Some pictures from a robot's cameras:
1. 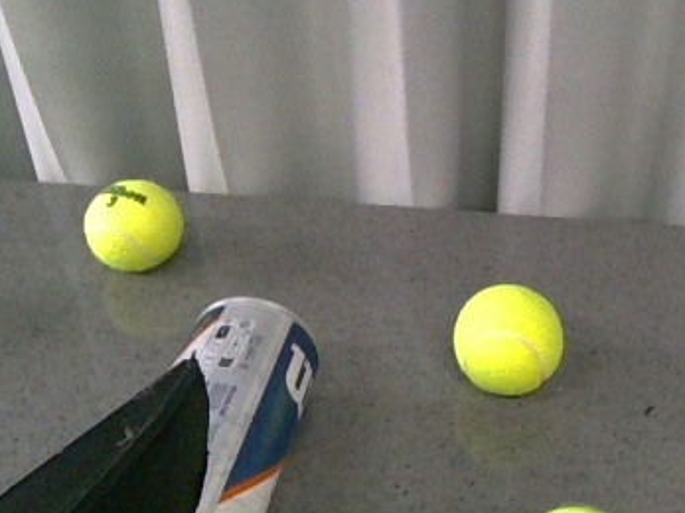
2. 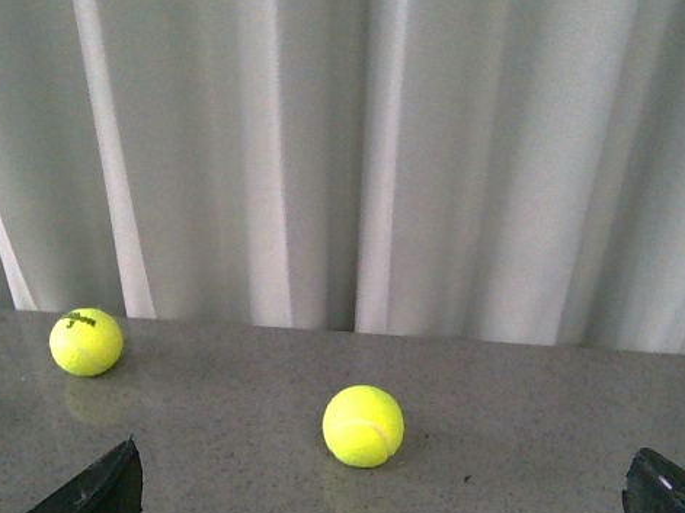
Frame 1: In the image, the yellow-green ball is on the right.
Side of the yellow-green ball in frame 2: left.
